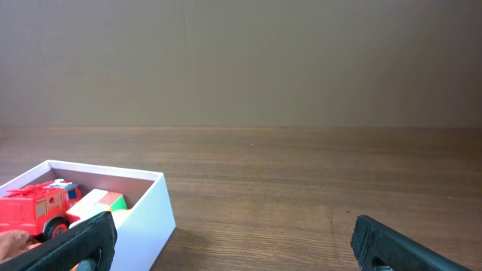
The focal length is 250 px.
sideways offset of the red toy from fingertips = Left by 229 millimetres.
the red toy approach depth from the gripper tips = 141 millimetres.
